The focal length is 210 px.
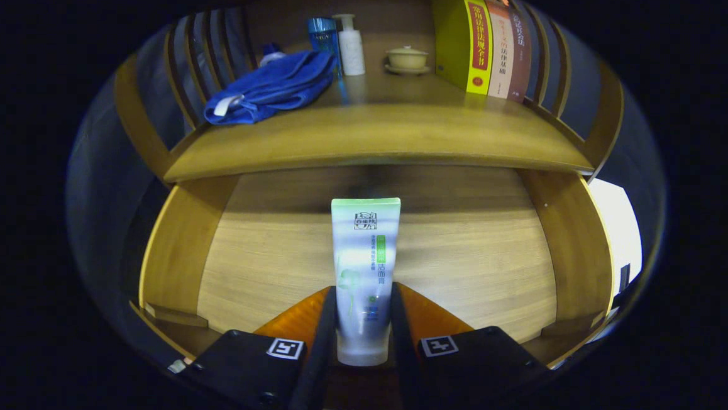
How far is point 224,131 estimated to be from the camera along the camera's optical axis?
21.7 centimetres

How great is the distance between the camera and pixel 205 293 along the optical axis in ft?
0.649

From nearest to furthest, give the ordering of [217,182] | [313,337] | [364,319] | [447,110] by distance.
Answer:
[313,337], [364,319], [447,110], [217,182]

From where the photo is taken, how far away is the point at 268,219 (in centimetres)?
26.8

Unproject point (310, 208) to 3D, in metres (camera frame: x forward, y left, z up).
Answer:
(0.273, 0.072, -0.005)

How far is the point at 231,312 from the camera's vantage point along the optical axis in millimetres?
184

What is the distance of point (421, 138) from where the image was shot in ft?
0.505

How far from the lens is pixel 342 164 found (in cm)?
15.7

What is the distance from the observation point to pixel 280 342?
0.194ft

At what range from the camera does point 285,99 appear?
19.7 cm

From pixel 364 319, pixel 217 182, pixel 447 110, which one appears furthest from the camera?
pixel 217 182

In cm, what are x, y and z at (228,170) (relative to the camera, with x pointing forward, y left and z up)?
(16.3, 12.9, 3.9)

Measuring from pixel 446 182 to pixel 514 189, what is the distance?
0.121 m

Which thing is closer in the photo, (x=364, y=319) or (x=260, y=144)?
(x=364, y=319)

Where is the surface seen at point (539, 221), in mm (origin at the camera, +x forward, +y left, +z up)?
(221, -261, -26)

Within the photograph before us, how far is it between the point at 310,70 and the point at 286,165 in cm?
17.0

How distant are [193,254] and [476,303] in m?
0.367

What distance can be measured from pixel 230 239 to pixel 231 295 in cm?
9.5

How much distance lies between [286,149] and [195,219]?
0.646 feet

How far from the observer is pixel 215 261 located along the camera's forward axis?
23.0cm

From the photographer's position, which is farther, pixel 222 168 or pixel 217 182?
pixel 217 182

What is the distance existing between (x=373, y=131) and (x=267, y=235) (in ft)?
0.660
